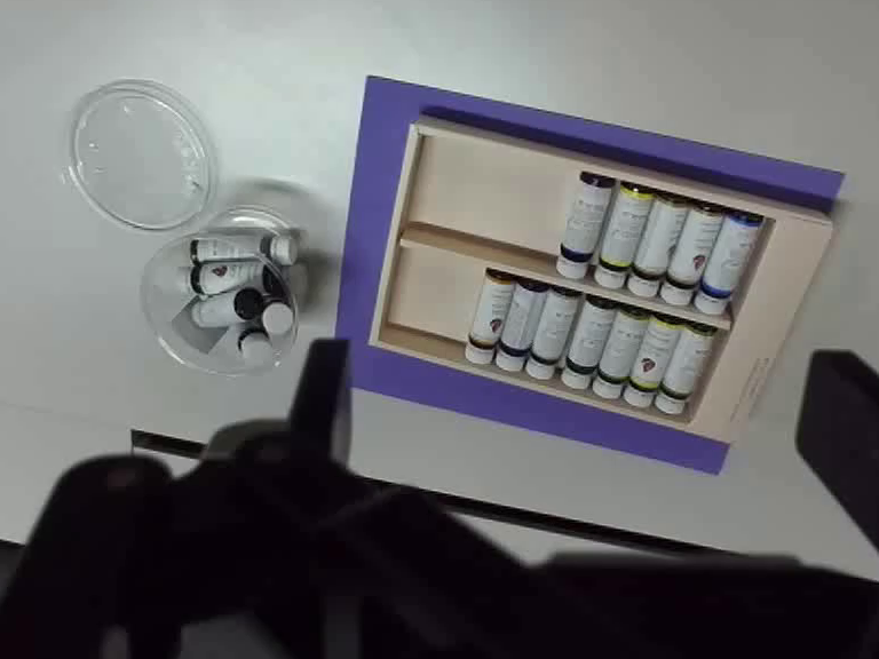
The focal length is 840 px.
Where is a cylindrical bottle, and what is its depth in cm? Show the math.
Pixel: (594, 191)
Endpoints: (569, 276), (598, 175)
Size in the image = sqrt((598 - 569)^2 + (276 - 175)^2) = 105 px
Real size ≈ 7.5 cm
Depth = focal length * real size / size in the image = 840 * 7.5 / 105 = 60.0 cm
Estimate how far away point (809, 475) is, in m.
0.67
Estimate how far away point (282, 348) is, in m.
0.62
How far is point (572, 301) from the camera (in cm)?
60.2
